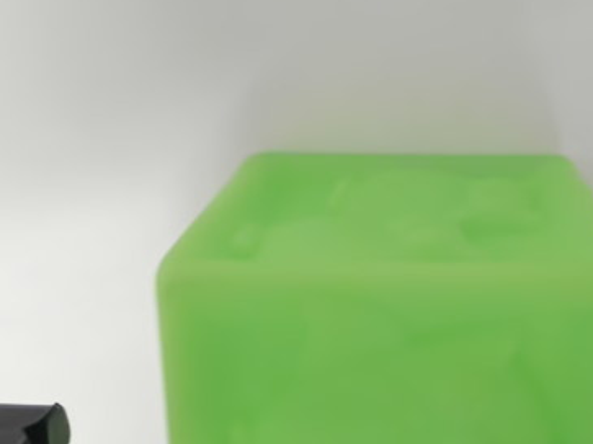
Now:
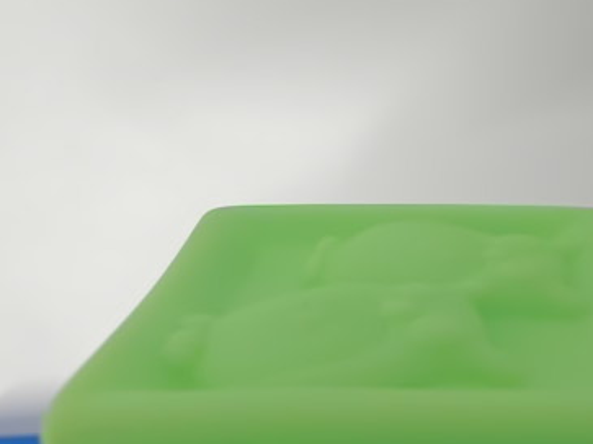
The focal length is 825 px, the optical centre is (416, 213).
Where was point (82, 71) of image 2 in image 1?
out of view
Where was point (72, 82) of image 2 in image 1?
out of view
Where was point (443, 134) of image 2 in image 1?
out of view
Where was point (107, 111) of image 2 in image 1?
out of view
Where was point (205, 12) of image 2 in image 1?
out of view
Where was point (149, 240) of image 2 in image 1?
out of view
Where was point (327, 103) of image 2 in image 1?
out of view
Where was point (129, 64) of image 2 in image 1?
out of view
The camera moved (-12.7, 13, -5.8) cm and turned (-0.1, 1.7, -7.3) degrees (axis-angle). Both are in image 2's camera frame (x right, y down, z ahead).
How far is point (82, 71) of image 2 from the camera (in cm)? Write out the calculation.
Match in image 1: out of view, so can't triangulate
Depth ~ 22.5 cm
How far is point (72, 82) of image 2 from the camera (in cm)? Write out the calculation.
Match in image 1: out of view, so can't triangulate
Depth ~ 22.6 cm
